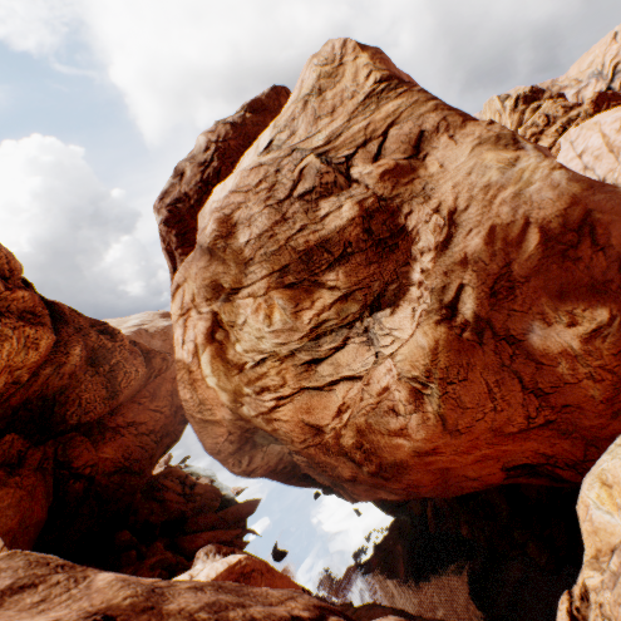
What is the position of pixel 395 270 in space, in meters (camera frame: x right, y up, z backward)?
(4.09, 1.84, -19.00)

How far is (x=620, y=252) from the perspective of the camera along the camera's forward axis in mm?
15350

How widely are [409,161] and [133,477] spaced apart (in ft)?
113

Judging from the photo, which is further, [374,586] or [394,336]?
[374,586]

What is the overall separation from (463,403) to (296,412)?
25.7ft

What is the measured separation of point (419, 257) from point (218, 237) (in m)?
11.1

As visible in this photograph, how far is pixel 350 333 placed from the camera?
19.2 m

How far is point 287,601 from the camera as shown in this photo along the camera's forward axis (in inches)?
220

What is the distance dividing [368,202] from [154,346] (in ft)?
98.9

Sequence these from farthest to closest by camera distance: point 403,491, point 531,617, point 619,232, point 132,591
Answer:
point 531,617 → point 403,491 → point 619,232 → point 132,591

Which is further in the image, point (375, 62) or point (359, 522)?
point (359, 522)

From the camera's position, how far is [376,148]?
2235 cm

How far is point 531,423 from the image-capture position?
15754 mm

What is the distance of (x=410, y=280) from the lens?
1864 centimetres

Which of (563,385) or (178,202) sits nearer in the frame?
(563,385)

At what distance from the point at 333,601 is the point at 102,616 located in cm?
3253

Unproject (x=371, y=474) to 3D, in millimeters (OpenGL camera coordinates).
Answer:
(2943, -7804, -18226)

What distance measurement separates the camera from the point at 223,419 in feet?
72.2

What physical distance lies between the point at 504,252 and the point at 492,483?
11.3 m

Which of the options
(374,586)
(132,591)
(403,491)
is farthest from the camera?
(374,586)

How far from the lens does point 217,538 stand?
41518 mm

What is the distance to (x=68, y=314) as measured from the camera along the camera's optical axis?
33388 millimetres

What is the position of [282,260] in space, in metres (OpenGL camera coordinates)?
(-1.34, 2.49, -20.98)
